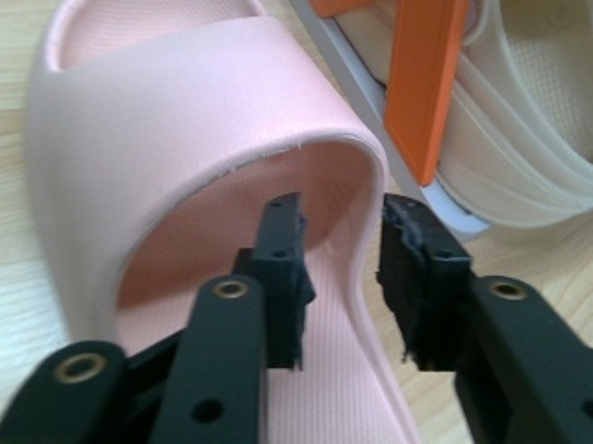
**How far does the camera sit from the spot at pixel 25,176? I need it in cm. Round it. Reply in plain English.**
15 cm from the camera.

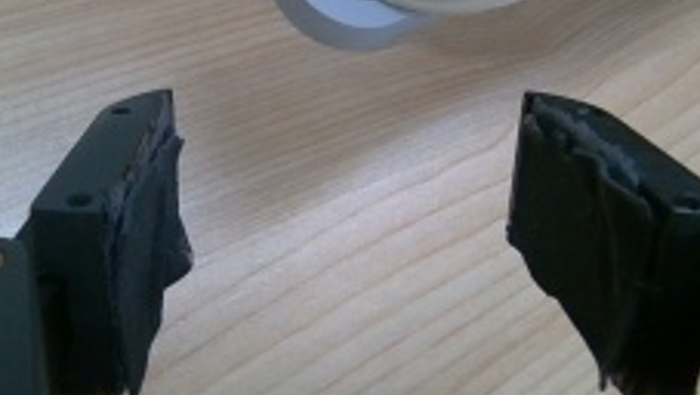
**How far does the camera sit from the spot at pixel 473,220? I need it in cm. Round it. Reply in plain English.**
19 cm from the camera.

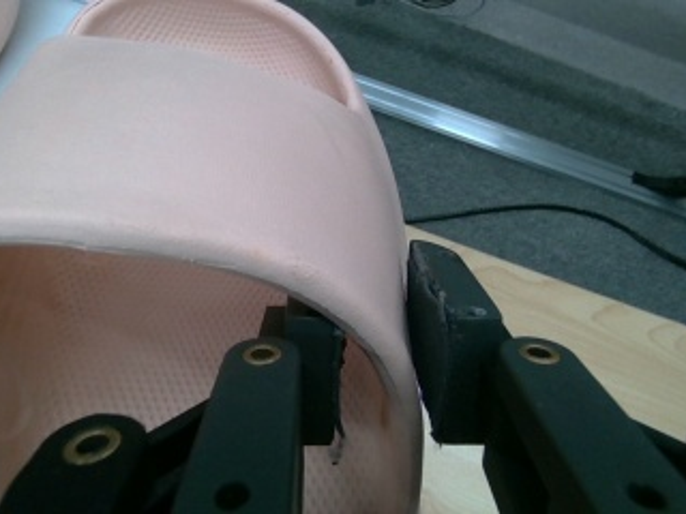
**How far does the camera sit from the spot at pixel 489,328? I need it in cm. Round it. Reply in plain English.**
7 cm from the camera.

